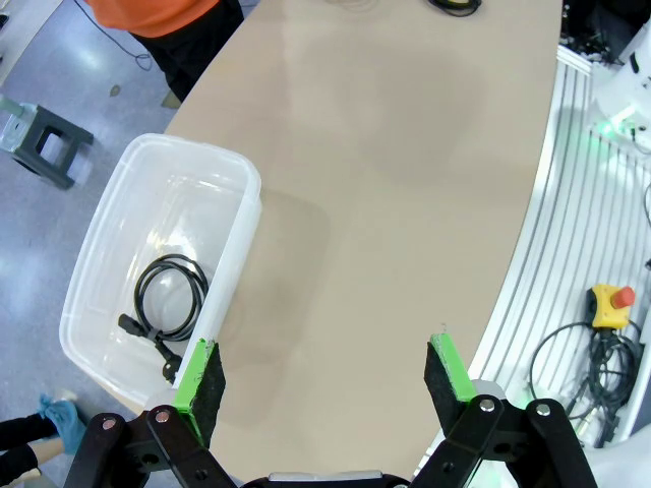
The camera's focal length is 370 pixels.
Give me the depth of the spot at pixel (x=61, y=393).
approx. 141.4 cm
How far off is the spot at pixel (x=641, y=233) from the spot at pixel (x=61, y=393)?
approx. 231.6 cm
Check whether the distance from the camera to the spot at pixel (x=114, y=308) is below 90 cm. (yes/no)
yes
